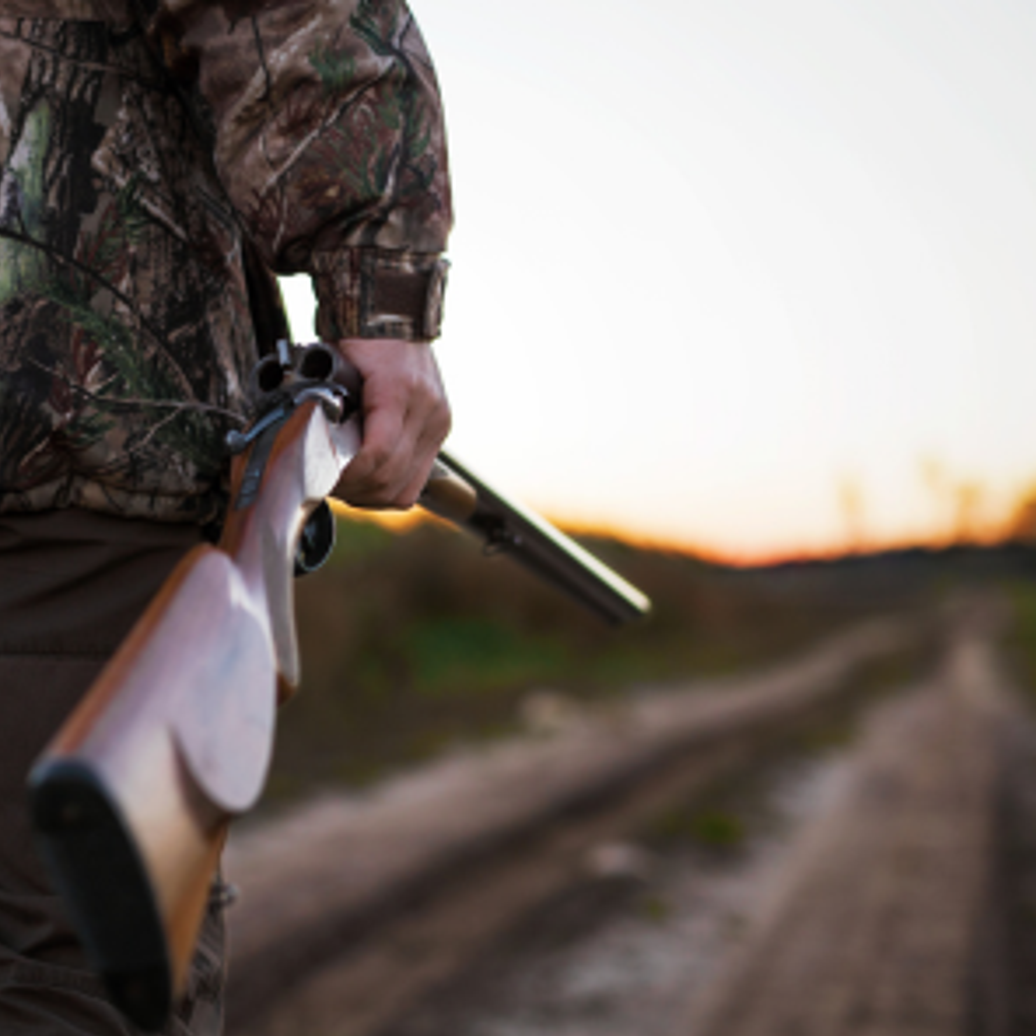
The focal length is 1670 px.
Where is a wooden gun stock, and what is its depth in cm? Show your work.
Pixel: (225, 684)
Endpoints: (78, 929), (351, 376)
Span in pixels = sqrt((351 - 78)^2 + (929 - 376)^2) = 617 px
True span ≈ 34.0 cm
Depth = focal length * true span / span in pixels = 1670 * 34.0 / 617 = 92.0 cm
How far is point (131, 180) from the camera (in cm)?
121.4
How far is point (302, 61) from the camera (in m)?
1.219
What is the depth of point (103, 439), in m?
1.183
